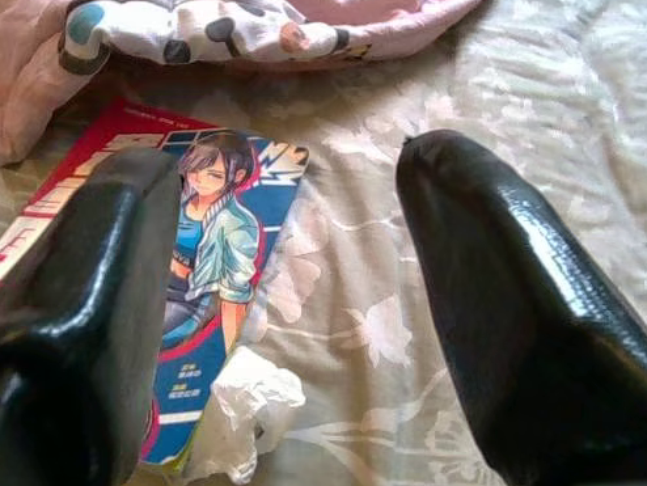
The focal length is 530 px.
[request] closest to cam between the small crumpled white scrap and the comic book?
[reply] It looks like the small crumpled white scrap is nearer.
